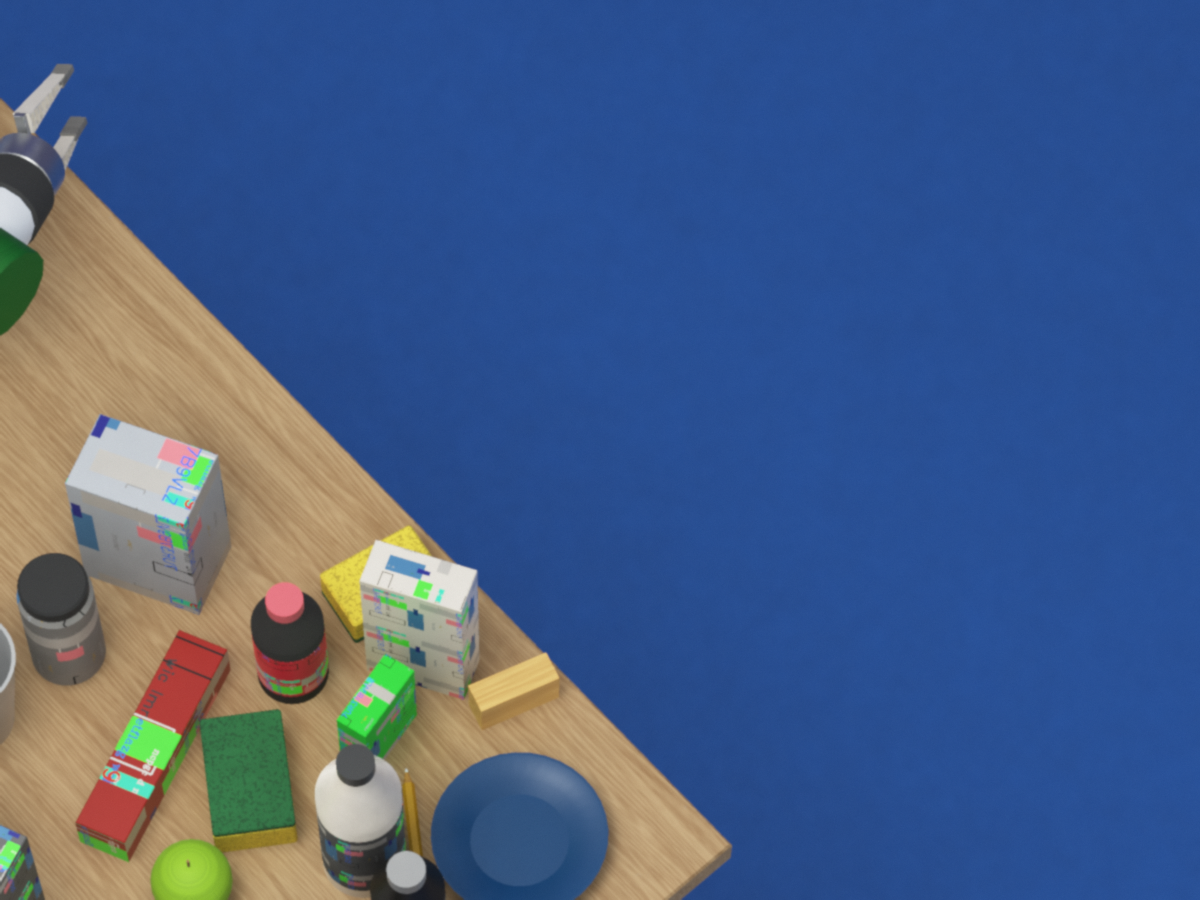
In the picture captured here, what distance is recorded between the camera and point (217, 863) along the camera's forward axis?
315.5cm

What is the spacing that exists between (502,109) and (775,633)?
714mm

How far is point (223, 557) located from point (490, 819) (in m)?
0.322

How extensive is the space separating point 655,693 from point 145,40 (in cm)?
99.2

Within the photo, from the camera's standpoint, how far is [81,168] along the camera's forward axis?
4.466 meters

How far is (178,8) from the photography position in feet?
14.988

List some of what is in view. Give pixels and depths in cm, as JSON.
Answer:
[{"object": "sponge", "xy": [248, 781], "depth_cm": 320.1}, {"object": "plate", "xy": [519, 830], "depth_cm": 322.4}]

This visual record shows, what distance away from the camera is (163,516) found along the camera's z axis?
3.171 meters

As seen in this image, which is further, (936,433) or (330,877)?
(936,433)

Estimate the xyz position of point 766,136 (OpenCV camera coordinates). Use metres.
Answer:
(0.187, -0.352, 4.500)

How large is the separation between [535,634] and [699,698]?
7.33 inches

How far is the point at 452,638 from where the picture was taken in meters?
3.183

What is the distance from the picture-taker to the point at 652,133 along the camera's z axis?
14.762 feet

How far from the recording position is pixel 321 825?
3.109 meters

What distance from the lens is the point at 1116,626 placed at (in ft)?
13.845

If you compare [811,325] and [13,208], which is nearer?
[13,208]

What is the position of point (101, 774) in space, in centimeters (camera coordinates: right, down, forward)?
(-39.8, 25.9, 320.1)

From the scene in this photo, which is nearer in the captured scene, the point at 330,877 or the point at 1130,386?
the point at 330,877
